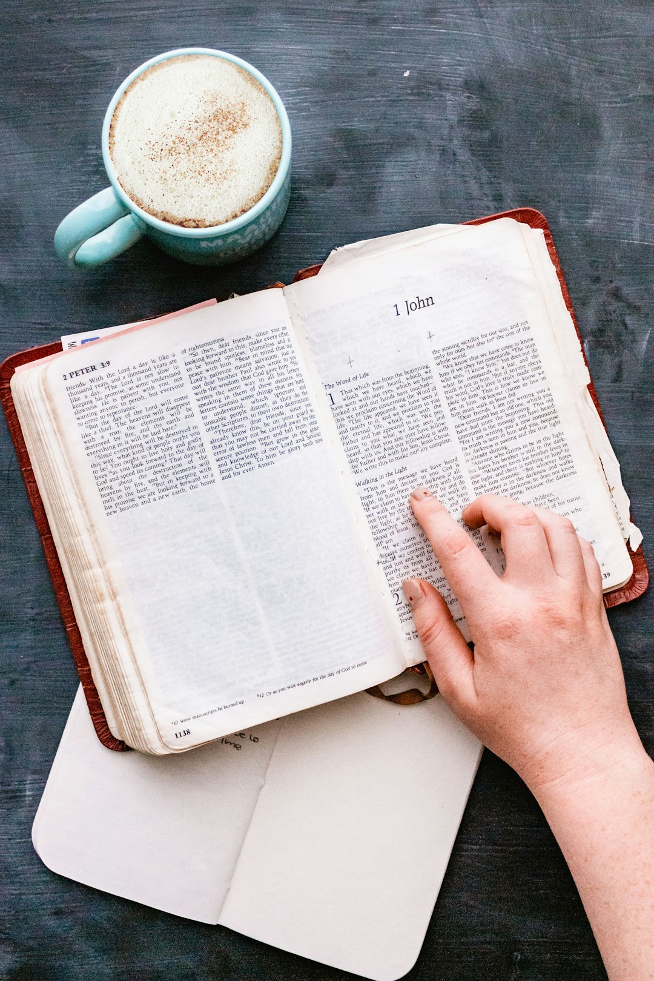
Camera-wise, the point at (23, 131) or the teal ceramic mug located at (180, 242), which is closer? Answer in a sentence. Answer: The teal ceramic mug located at (180, 242) is in front.
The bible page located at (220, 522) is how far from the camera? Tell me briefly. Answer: Estimated at 46.1 cm.
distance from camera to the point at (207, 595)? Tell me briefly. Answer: Estimated at 46.2 cm.
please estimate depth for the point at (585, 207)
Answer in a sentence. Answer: It's roughly 49.0 cm from the lens.
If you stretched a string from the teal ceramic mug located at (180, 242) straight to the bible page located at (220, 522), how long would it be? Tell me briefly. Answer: Close to 13.9 cm.
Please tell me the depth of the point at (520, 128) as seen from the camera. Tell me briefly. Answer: Close to 48.7 cm.
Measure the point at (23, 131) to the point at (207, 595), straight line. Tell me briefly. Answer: Looks like 26.6 cm.
